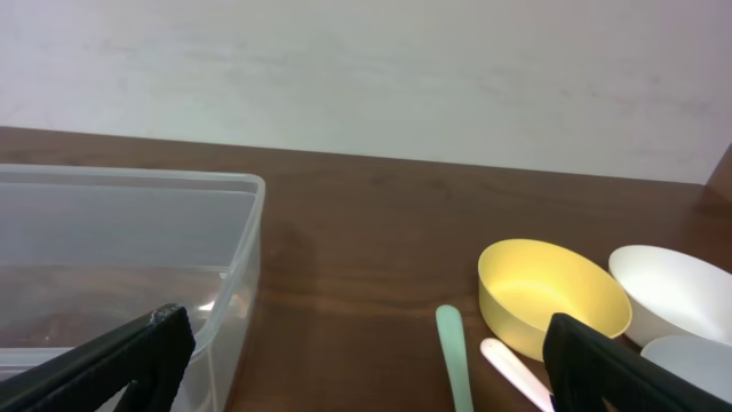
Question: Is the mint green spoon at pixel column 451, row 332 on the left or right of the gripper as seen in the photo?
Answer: right

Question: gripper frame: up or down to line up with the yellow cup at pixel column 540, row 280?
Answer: down

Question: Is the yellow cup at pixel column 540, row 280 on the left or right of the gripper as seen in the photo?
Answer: right

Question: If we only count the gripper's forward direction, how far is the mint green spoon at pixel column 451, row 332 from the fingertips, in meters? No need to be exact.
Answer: 0.16 meters

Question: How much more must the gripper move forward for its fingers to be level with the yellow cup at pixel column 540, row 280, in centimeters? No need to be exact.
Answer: 23 centimeters

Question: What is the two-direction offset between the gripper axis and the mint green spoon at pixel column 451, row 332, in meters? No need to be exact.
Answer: 0.07 meters to the right / 0.15 meters down

